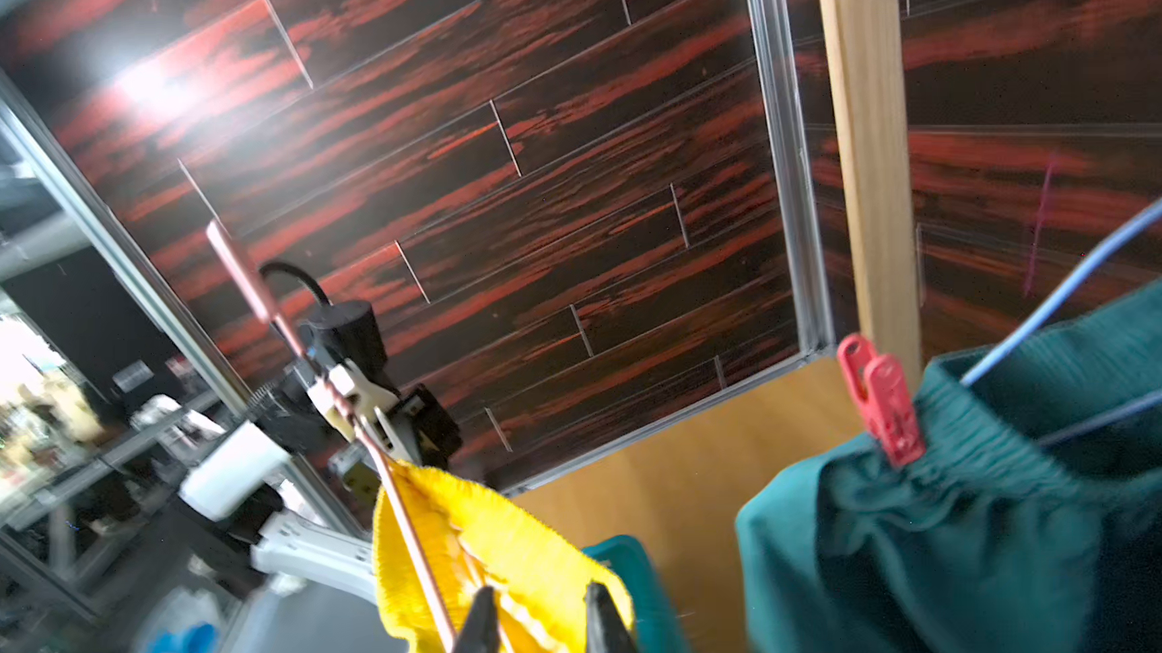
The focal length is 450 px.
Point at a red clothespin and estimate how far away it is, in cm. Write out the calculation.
Pixel: (874, 374)
Edge pixels: (855, 334), (912, 461)
Span in pixels = √((912 - 855)² + (461 - 334)²) = 139 px
Real span ≈ 5.6 cm
Depth = focal length × real span / span in pixels = 450 × 5.6 / 139 = 18.1 cm
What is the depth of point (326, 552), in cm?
57.6
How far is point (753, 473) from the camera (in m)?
0.705
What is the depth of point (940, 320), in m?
0.609
